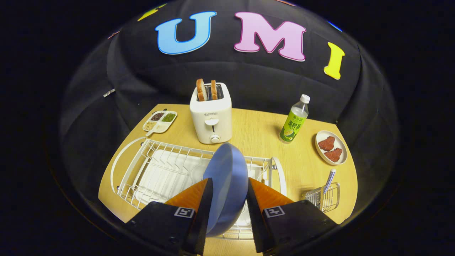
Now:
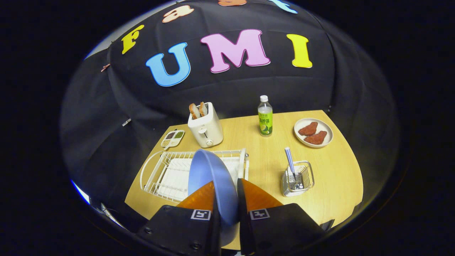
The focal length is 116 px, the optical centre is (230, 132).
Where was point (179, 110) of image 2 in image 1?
[175, 85]
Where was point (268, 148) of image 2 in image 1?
[289, 158]
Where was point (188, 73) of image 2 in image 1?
[203, 44]
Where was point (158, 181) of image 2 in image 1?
[134, 182]
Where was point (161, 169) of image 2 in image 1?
[140, 164]
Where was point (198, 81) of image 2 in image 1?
[212, 56]
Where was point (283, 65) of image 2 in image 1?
[315, 68]
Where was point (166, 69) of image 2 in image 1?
[177, 35]
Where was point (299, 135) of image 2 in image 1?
[320, 148]
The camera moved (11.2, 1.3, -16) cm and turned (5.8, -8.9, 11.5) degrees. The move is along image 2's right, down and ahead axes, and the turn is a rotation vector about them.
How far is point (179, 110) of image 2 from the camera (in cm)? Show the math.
Same point in image 1: (175, 85)
Lens distortion: too large to triangulate
Depth ≈ 78.1 cm
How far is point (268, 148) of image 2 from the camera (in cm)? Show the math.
Same point in image 1: (289, 158)
Lens distortion: too large to triangulate
Depth ≈ 47.5 cm
